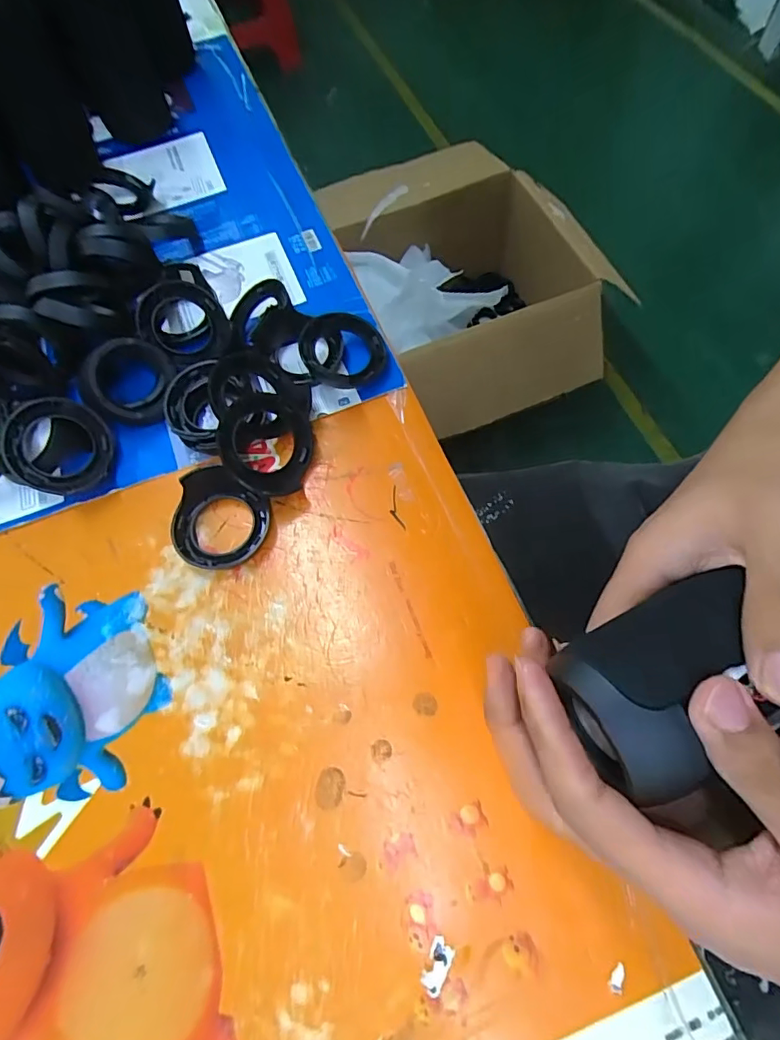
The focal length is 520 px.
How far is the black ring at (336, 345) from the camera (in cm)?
37.9
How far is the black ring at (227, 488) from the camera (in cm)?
33.8
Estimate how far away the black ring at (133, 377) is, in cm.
36.6
